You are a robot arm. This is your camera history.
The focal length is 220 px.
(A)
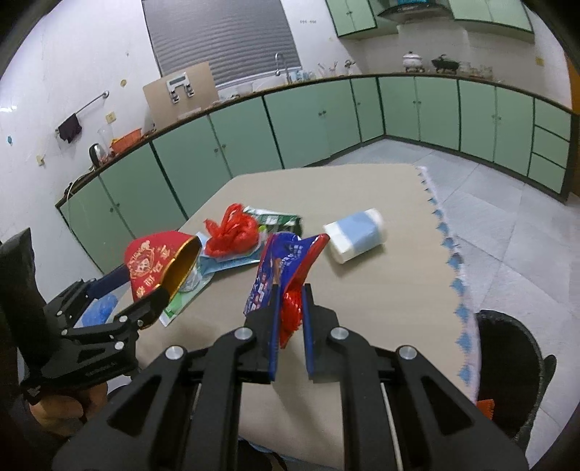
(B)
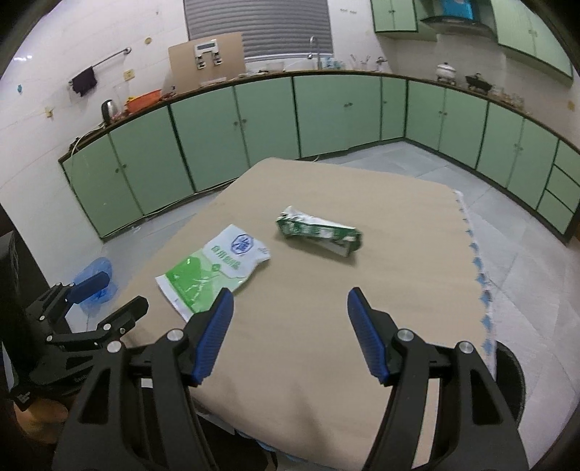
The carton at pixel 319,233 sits 0.32 m from the camera.
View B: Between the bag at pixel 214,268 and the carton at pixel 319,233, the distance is 0.16 m.
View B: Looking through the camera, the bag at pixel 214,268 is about 0.32 m away.
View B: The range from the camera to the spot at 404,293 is 0.26 m.
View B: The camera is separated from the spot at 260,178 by 0.54 m.
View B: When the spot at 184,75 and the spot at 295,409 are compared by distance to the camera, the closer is the spot at 295,409.
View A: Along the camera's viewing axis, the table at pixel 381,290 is 0.24 m out.
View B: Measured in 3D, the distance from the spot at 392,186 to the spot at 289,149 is 1.33 m.
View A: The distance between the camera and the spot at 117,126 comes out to 1.27 m.
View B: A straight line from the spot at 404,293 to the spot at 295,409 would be 0.20 m long.
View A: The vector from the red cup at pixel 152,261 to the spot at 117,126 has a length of 2.00 m.
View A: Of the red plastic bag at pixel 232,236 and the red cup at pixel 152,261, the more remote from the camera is the red plastic bag.
